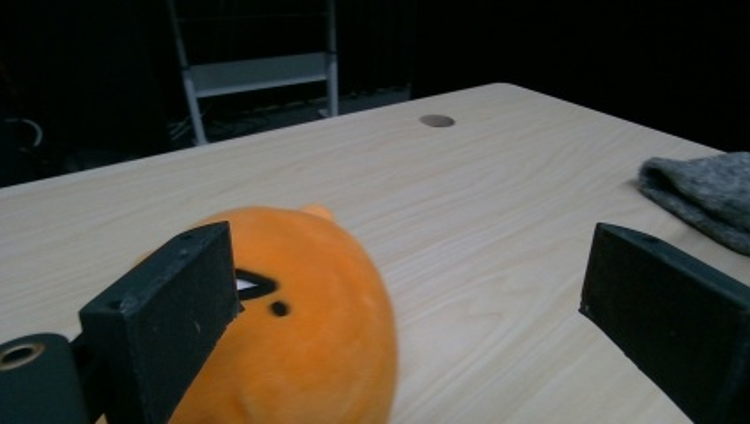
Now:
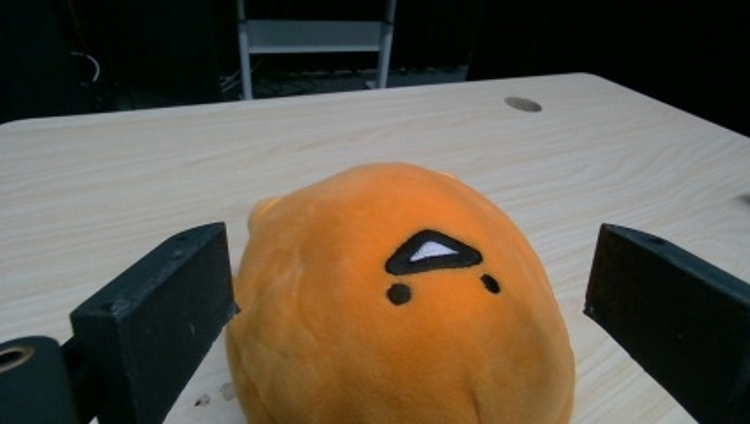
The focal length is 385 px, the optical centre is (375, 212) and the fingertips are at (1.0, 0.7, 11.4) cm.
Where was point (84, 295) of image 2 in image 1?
out of view
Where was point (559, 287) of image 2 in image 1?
[454, 290]
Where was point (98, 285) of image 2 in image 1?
out of view
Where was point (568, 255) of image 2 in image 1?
[464, 259]
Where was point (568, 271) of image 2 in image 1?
[463, 274]
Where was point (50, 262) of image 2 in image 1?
out of view
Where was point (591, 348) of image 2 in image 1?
[474, 346]
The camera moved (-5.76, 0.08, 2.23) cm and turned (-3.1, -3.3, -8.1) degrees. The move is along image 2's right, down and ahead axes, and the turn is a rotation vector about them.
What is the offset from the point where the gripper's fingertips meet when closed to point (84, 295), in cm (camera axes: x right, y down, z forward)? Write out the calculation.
In image 1: out of view, so can't triangulate
Estimated depth ≈ 20.8 cm
Right of the camera ≈ -15.9 cm
Down from the camera ≈ 4.6 cm
From the fingertips = (right, down, depth) - fingertips = (-15.9, 4.6, 20.8) - (1.0, 0.7, 11.4) = (-16.9, 3.9, 9.4) cm
Between the fingers? no
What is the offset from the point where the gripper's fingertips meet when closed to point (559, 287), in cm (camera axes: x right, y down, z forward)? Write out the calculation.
In image 1: (454, 290)
Lens distortion: small
With the camera's turn undone = (454, 290) rotated by (3.1, 3.3, 8.1) degrees = (466, 281)
Parallax in x = 466 - 559 = -93 px
Pixels from centre = 466 - 375 = 91 px
Depth = (focal length · move right - pixels from centre · move ahead) / parallax = (385 · (-5.76) - 91 · 2.23) / (-93) = (-2217.6 - 202.93) / (-93) = -2420.53 / (-93) = 26.0 cm
Right of the camera ≈ 12.6 cm
Down from the camera ≈ 5.1 cm
From the fingertips = (right, down, depth) - fingertips = (12.6, 5.1, 26.0) - (1.0, 0.7, 11.4) = (11.6, 4.4, 14.6) cm
Between the fingers? no
